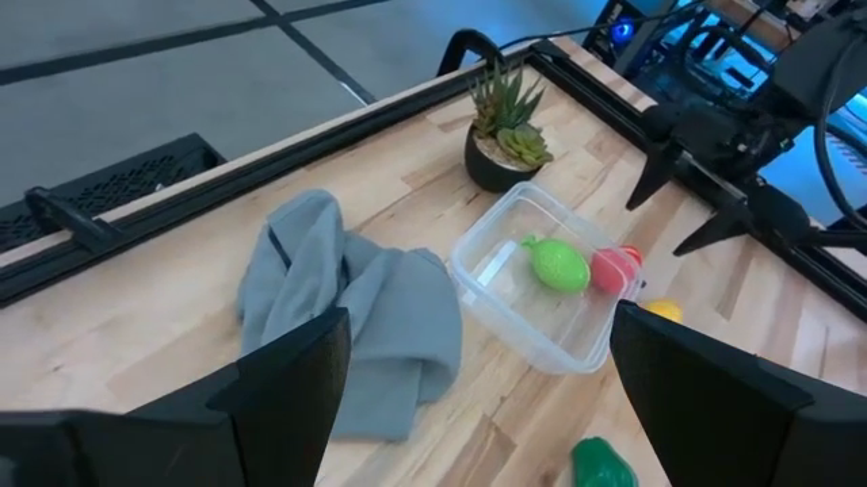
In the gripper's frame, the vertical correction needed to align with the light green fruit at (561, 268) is 12.6 cm down.
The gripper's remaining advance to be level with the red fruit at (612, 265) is 35.4 cm.
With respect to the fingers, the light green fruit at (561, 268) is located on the right.
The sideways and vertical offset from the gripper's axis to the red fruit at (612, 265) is 18.2 cm right and 12.8 cm down.
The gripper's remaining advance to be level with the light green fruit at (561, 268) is 33.9 cm.
